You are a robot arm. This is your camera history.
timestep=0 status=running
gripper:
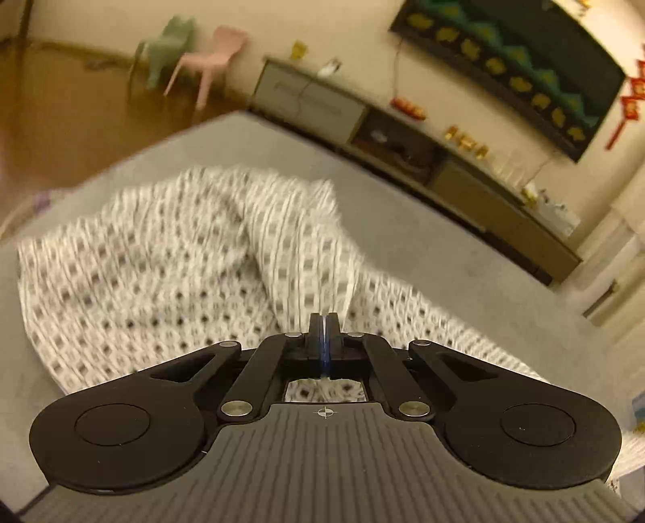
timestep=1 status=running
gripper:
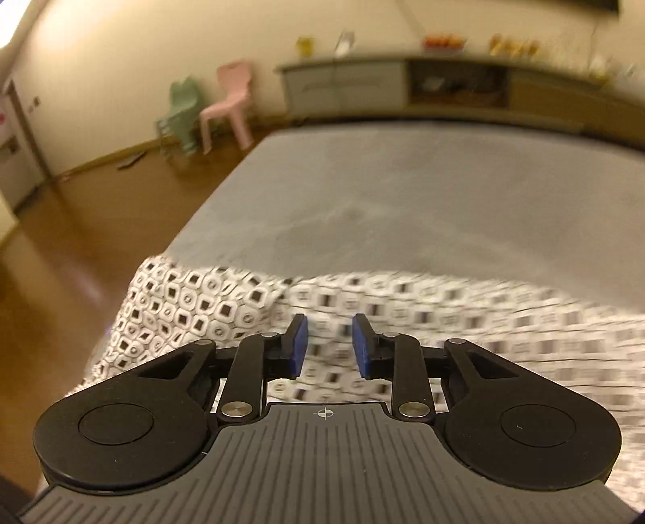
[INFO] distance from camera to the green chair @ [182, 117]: 166.2 cm
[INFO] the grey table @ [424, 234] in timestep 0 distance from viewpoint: 47.9 cm
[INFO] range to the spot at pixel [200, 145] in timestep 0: 40.7 cm
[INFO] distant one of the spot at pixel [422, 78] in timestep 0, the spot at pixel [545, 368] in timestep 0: The spot at pixel [422, 78] in timestep 0
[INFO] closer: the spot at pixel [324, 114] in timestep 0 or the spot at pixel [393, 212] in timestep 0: The spot at pixel [393, 212] in timestep 0
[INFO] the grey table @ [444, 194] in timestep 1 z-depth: 28.0 cm
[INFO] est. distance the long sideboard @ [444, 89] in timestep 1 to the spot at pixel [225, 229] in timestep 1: 142.0 cm
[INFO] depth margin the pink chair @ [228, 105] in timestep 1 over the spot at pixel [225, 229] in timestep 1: 124.6 cm
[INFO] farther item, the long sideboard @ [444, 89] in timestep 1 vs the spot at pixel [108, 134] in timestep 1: The spot at pixel [108, 134] in timestep 1
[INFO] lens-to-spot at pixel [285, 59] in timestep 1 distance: 151.0 cm
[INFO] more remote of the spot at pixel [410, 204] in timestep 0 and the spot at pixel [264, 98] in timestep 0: The spot at pixel [264, 98] in timestep 0
